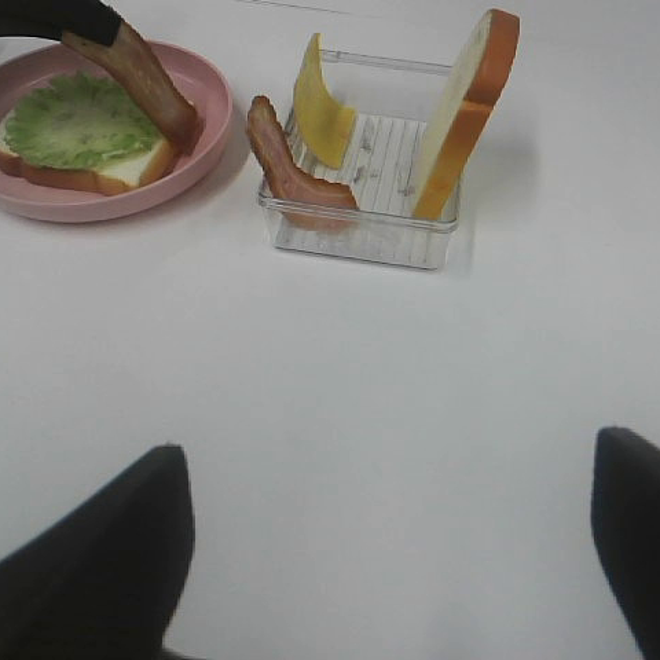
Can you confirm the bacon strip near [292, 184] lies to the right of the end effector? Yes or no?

no

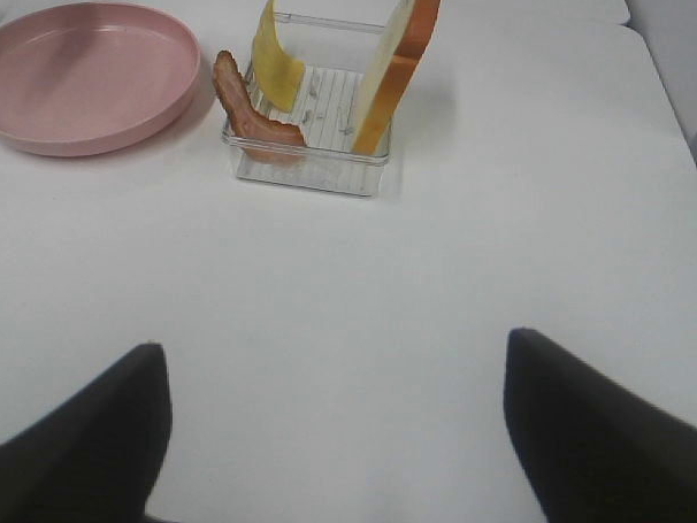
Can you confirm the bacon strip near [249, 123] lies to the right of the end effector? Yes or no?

no

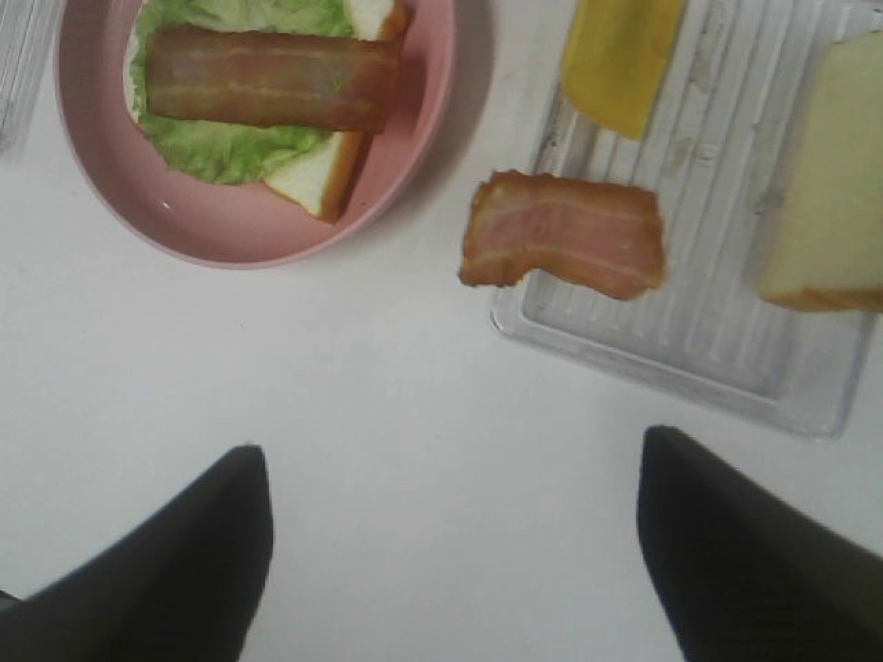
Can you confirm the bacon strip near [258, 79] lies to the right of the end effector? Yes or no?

no

